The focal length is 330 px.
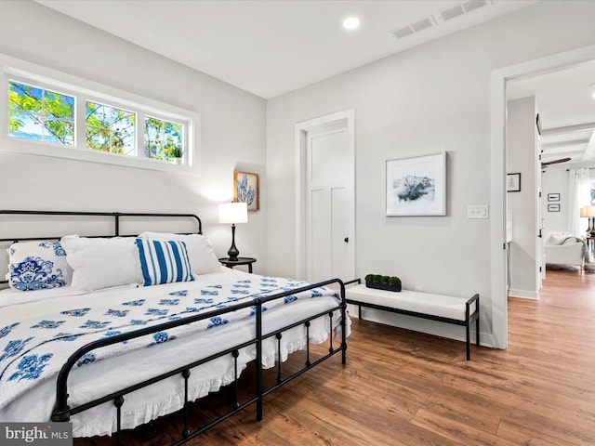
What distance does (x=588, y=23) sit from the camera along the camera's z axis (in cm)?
254

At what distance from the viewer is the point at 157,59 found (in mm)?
3557

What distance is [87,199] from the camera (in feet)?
9.91

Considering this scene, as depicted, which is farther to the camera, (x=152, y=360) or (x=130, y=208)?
(x=130, y=208)

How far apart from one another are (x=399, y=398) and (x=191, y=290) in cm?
162

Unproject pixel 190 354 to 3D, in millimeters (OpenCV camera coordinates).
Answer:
(-519, 636, 1590)

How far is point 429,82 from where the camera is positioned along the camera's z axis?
3340mm

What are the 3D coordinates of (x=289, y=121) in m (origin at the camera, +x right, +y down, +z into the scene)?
(-0.11, -1.42, 4.58)

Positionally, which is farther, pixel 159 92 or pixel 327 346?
pixel 159 92

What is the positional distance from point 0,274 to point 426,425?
3193 mm

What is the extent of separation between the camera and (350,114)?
3.93m

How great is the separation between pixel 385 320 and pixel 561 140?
20.4 ft

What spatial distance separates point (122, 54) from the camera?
10.7 feet

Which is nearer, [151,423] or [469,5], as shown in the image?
[151,423]

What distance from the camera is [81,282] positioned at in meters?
2.37

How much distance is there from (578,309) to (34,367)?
5.42 metres

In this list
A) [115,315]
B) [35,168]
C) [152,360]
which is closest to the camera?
[152,360]

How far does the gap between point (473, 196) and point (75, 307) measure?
3.28 metres

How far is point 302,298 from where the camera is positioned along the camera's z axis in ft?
7.49

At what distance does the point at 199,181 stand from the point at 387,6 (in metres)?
2.64

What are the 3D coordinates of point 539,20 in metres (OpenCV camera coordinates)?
(2.01, -1.68, 2.73)

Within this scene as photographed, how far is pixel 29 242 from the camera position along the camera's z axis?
2502mm

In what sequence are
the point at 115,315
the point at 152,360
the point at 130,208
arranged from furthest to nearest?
the point at 130,208, the point at 115,315, the point at 152,360
